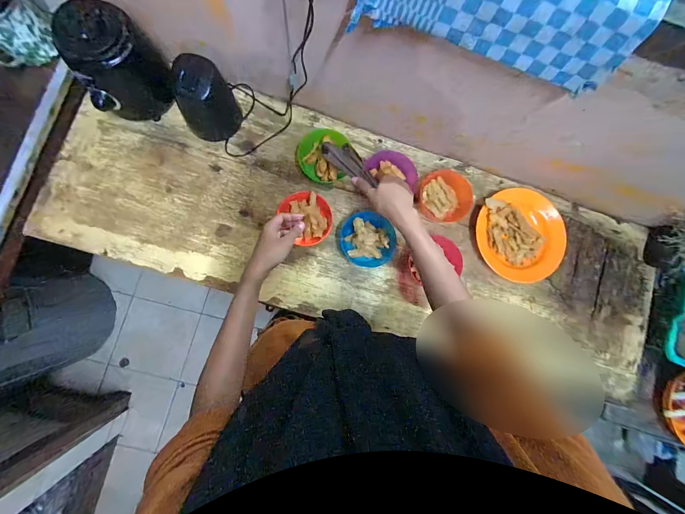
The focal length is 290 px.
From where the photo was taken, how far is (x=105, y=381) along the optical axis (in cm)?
123.3

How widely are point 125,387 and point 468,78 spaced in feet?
5.260

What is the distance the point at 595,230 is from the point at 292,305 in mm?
739

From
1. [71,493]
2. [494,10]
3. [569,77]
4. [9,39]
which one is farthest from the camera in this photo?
[71,493]

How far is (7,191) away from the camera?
1.817 feet

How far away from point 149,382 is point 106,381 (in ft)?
0.525

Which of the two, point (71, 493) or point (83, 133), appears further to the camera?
point (71, 493)

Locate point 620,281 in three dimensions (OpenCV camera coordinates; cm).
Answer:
(67.3, 5.9, 71.2)

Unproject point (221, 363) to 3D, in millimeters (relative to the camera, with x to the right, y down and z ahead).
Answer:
(-169, 149, 410)

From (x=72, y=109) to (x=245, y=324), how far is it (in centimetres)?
60.2

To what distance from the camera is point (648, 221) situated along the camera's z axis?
0.685m

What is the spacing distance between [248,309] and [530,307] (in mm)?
636

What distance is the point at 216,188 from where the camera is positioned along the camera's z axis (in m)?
0.628

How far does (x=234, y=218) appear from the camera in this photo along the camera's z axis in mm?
630

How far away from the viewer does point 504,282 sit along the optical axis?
680 millimetres

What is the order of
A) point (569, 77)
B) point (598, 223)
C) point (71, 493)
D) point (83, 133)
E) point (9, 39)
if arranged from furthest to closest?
1. point (71, 493)
2. point (598, 223)
3. point (83, 133)
4. point (9, 39)
5. point (569, 77)

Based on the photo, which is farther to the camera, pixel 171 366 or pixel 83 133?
pixel 171 366

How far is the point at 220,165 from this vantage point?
0.635m

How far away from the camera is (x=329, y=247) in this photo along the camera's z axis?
0.643 meters

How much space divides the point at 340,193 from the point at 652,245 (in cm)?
76.4

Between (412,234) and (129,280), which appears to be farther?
(129,280)

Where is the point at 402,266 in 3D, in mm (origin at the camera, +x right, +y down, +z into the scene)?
(132, 20, 649)

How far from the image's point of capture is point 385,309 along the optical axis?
2.114 ft
